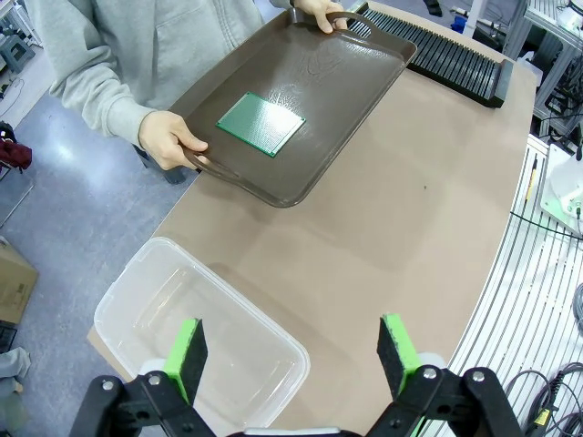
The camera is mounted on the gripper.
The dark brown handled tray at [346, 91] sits 19.5 inches from the camera.
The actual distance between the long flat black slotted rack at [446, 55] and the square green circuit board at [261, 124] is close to 22.4 inches.
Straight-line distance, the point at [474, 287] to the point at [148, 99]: 28.9 inches.
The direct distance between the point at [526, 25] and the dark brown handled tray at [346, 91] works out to 59.4 inches.
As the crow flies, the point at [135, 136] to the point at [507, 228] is 32.5 inches.
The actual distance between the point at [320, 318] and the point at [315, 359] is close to 2.7 inches.
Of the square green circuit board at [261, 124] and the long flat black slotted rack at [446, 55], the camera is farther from the long flat black slotted rack.
